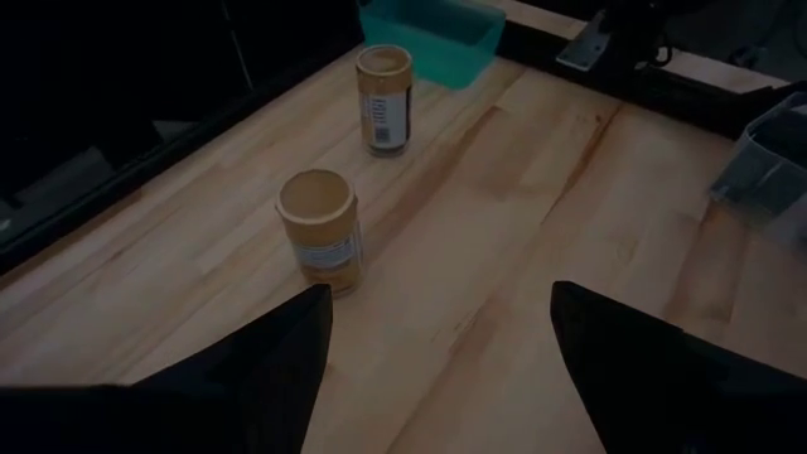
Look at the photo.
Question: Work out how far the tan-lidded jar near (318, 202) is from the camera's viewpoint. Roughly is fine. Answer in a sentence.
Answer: The estimated depth of the tan-lidded jar near (318, 202) from the camera is 12 in.

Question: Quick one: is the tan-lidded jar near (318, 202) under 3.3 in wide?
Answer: Yes.

